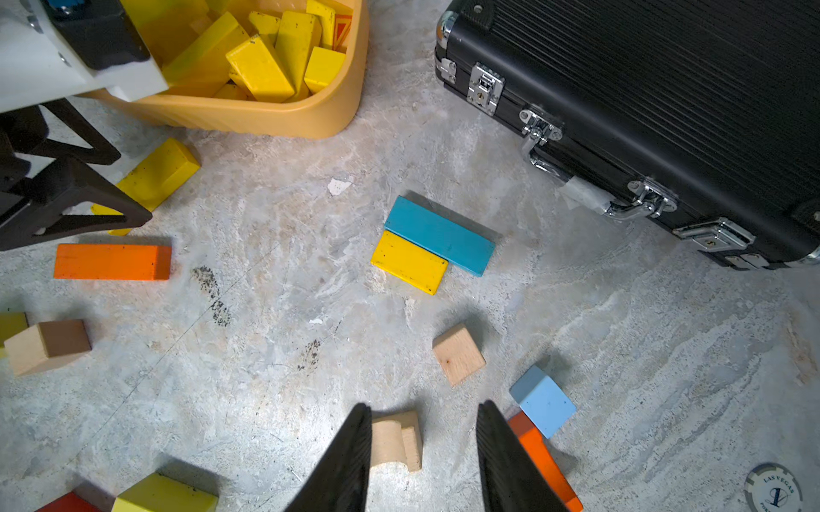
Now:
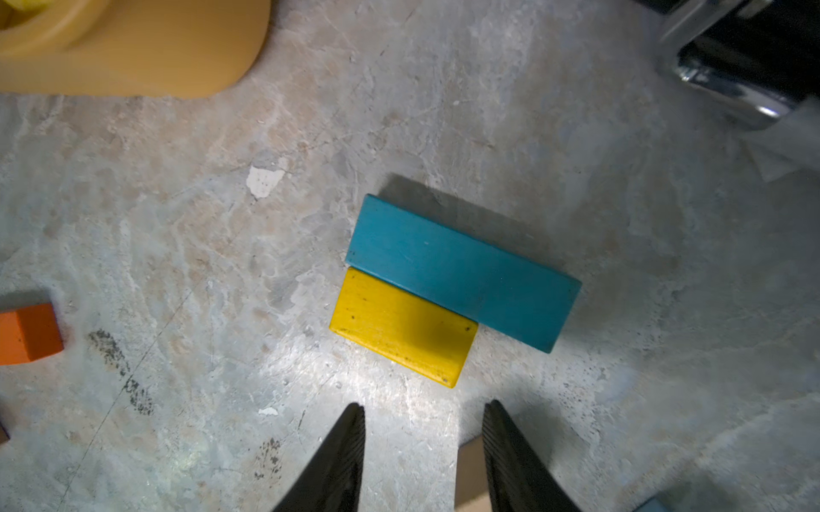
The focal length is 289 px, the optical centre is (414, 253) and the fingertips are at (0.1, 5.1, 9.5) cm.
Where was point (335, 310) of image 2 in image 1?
[375, 251]
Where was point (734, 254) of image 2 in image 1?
[561, 239]
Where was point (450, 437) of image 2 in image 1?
[429, 334]
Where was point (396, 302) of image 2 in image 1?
[407, 248]
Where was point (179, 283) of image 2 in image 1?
[271, 238]
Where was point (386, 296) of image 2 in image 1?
[403, 245]
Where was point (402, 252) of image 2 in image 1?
[414, 223]
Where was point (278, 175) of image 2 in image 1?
[347, 184]
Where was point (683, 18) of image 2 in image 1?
[528, 141]
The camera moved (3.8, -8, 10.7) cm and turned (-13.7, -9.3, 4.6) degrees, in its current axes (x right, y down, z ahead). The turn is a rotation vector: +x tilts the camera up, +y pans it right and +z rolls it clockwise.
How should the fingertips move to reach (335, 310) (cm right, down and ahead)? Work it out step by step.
Same point in image 1: (375, 251)
Lens distortion: small
With the camera's turn undone = (375, 251) rotated by (13.7, 9.3, -4.6) degrees = (419, 182)
Parallax in y = 182 - 310 = -128 px
Pixels from centre = 182 - 253 = -71 px
Depth = (focal length * move down - pixels from centre * move ahead) / parallax = (289 * (-8) - (-71) * 10.7) / (-128) = (-2312 - (-759.7)) / (-128) = -1552.3 / (-128) = 12.1 cm
Right of the camera ≈ -3.3 cm
Down from the camera ≈ 2.2 cm
Offset = (right, down, depth) - fingertips = (-3.3, 2.2, 12.1) - (0.1, 5.1, 9.5) = (-3.4, -2.9, 2.6) cm
Between the fingers? no
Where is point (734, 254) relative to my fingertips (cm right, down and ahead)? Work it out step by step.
Same point in image 1: (561, 239)
Lens distortion: small
With the camera's turn undone = (561, 239) rotated by (13.7, 9.3, -4.6) degrees = (631, 146)
Parallax in y = 146 - 254 = -108 px
Pixels from centre = 146 - 253 = -107 px
Depth = (focal length * move down - pixels from centre * move ahead) / parallax = (289 * (-8) - (-107) * 10.7) / (-108) = (-2312 - (-1144.9)) / (-108) = -1167.1 / (-108) = 10.8 cm
Right of the camera = (x - centre x) * depth / focal length = (734 - 414) * 10.8 / 289 = 12.0 cm
Down from the camera = (y - centre y) * depth / focal length = (254 - 253) * 10.8 / 289 = 0.0 cm
Offset = (right, down, depth) - fingertips = (12.0, 0.0, 10.8) - (0.1, 5.1, 9.5) = (11.9, -5.1, 1.3) cm
Between the fingers? no
